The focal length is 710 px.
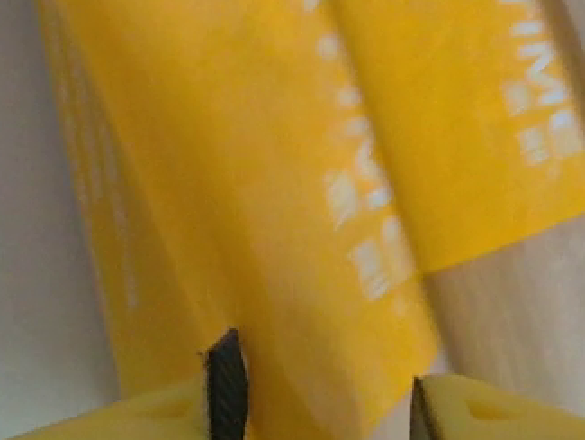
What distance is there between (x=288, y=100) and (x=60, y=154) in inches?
3.48

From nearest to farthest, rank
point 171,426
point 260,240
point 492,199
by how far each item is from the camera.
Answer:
point 171,426
point 260,240
point 492,199

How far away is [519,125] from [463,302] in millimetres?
50

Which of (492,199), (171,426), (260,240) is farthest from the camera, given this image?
(492,199)

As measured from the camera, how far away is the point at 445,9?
0.177 m

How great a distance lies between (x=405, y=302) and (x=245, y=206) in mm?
38

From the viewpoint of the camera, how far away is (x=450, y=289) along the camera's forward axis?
0.160 meters

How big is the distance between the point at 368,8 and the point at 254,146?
60mm

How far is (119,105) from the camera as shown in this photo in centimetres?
12.6

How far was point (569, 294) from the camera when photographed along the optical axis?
179 millimetres

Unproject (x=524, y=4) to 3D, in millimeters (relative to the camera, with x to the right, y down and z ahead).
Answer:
(65, -60, 191)

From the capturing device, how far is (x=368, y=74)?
16.3 cm

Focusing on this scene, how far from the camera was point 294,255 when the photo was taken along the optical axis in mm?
124

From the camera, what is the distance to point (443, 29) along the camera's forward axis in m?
0.176

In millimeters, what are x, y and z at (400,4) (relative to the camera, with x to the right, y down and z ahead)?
(27, -53, 170)

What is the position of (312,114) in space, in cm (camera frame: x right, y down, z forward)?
(0.4, -2.0, 13.2)

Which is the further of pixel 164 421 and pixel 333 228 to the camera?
pixel 333 228

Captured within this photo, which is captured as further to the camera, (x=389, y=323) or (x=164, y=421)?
(x=389, y=323)

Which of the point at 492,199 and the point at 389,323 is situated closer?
the point at 389,323

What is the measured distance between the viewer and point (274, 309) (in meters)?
0.122

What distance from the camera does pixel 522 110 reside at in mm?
180

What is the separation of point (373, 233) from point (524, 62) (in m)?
0.082

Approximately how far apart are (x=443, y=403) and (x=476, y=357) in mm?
81
